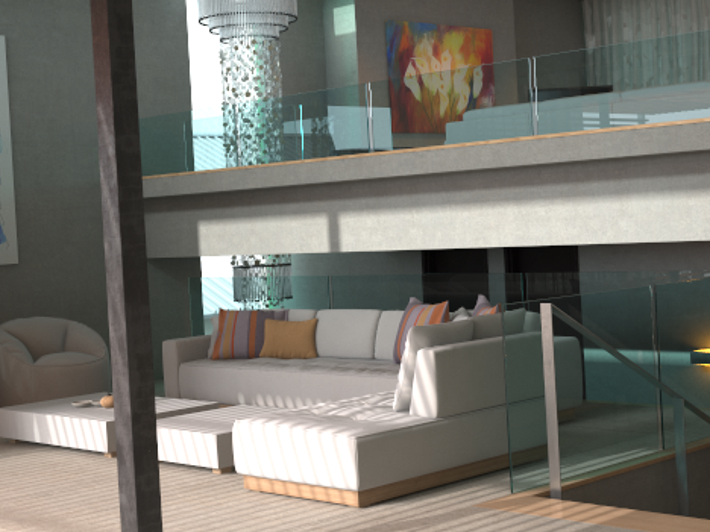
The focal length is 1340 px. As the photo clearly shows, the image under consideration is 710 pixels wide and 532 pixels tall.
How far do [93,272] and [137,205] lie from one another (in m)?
7.45

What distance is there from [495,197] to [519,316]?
2.97m

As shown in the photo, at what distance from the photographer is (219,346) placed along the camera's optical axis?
1077 cm

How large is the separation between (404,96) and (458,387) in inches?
145

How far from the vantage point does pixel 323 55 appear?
48.8 ft

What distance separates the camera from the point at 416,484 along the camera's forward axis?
7048mm

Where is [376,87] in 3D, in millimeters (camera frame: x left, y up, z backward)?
(-176, 1410, -10538)

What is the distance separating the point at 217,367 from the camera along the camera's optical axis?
410 inches

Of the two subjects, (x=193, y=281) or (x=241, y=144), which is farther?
(x=193, y=281)

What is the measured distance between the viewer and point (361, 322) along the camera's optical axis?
10.3 meters

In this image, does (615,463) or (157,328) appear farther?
(157,328)

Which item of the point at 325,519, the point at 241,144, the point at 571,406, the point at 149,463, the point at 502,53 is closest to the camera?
the point at 149,463

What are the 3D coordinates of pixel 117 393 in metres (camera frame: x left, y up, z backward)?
(0.97, -0.52, -5.63)

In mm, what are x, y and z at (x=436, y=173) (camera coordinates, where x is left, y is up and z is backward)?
(-611, 695, -10027)

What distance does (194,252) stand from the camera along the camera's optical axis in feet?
41.2

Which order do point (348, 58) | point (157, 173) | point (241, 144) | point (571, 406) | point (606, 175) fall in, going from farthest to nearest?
point (348, 58) > point (157, 173) > point (241, 144) > point (606, 175) > point (571, 406)

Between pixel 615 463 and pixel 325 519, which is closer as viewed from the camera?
pixel 325 519

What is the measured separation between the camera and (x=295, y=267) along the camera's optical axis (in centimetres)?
1412

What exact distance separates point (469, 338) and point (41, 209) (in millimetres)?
6197

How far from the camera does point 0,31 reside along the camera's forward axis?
12250mm

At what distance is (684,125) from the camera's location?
8.24 m

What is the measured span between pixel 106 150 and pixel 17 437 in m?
4.57

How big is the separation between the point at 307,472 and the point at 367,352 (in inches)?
128
